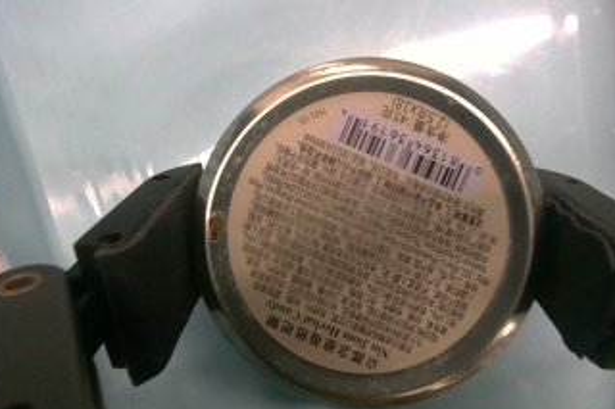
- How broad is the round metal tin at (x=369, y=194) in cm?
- approximately 5.7 centimetres
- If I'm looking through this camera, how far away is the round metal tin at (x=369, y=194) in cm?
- approximately 7.1 centimetres
